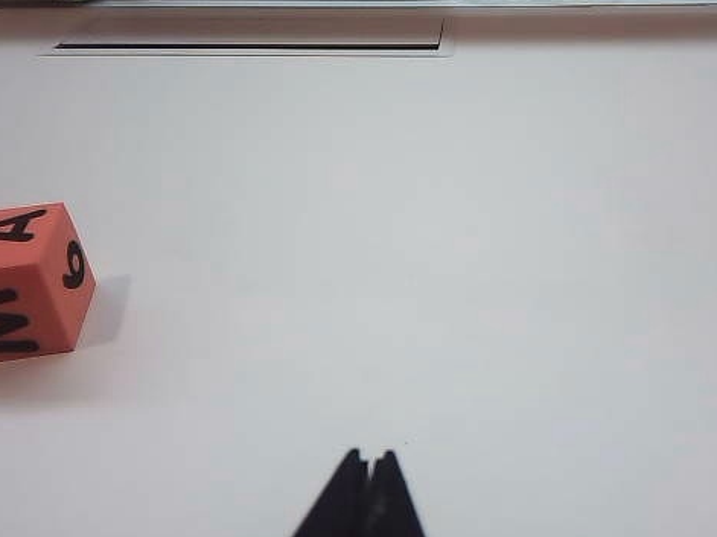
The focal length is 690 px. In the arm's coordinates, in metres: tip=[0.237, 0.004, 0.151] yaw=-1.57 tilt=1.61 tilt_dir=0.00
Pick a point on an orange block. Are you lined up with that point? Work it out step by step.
Orange block: pixel (19, 283)
Going straight down, the gripper lands: below the picture
Error right in the picture ≈ -0.169 m
Error up in the picture ≈ 0.169 m
Picture right, in the arm's axes = (cos(yaw), sin(yaw)) = (cos(-1.57), sin(-1.57)) = (0.001, -1.000)
Picture up, in the arm's axes = (-sin(yaw), cos(yaw)) = (1.000, 0.001)
Move = error right × picture right + error up × picture up = -0.169 × (0.001, -1.000) + 0.169 × (1.000, 0.001) = (0.169, 0.169) m
Target = tip + move = (0.237, 0.004) + (0.169, 0.169) = (0.406, 0.173) m
Length of the move = √(0.169² + 0.169²) = 0.239 m
Lined up (within 0.02 m)? 0.239 ≥ 0.02, so no
